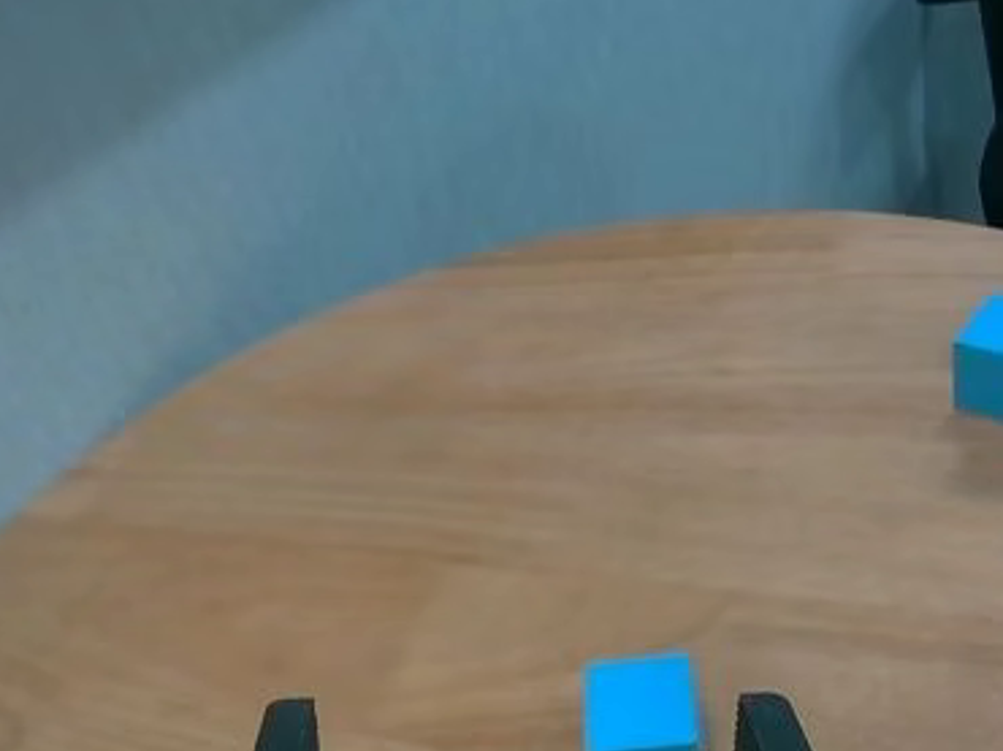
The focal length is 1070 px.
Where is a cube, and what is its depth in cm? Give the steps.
Location: (643, 730)
Edges: (583, 740), (701, 728)
Size in pixels = sqrt((701 - 583)^2 + (740 - 728)^2) = 119 px
Physical size ≈ 3.2 cm
Distance from the camera = focal length * physical size / size in pixels = 1070 * 3.2 / 119 = 28.8 cm
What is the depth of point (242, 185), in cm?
57.6
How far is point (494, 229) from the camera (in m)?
0.745
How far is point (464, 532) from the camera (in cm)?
40.6
